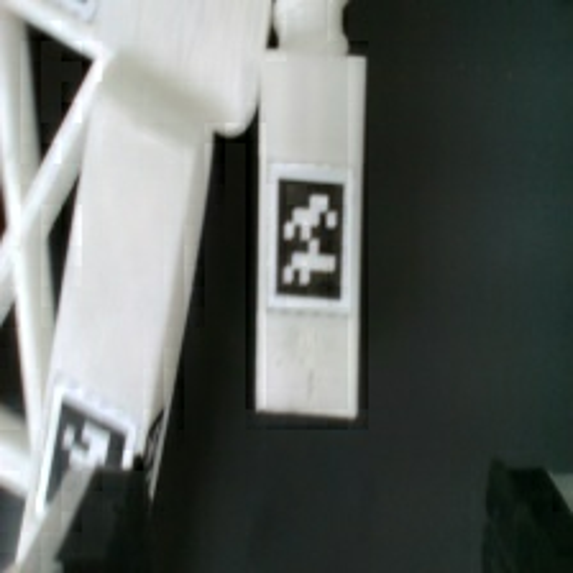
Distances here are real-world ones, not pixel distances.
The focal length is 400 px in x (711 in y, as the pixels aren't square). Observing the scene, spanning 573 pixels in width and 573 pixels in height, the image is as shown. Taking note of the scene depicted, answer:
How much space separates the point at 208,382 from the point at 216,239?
0.098ft

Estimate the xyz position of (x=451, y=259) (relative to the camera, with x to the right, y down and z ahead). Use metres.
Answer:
(0.060, -0.005, 0.151)

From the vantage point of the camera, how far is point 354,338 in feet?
0.396

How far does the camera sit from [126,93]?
11.6 cm

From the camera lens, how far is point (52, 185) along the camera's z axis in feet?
0.408

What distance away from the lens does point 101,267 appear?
116 millimetres

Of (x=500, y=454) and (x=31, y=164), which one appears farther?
(x=500, y=454)

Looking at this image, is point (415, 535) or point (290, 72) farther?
point (415, 535)

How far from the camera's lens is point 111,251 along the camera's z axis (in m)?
0.116

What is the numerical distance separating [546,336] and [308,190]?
102mm

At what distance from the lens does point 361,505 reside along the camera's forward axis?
0.153 metres

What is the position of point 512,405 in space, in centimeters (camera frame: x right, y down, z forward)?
(8.4, 2.6, 15.4)

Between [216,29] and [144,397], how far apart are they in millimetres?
66

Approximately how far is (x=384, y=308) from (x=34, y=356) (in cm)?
11.7

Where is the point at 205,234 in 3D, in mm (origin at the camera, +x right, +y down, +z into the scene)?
(-31, -10, 147)

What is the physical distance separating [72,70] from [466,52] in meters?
0.140

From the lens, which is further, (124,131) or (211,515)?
(211,515)

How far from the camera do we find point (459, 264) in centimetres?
15.1

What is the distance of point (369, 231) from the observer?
0.149 m

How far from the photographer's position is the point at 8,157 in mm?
122

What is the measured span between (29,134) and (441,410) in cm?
15.1
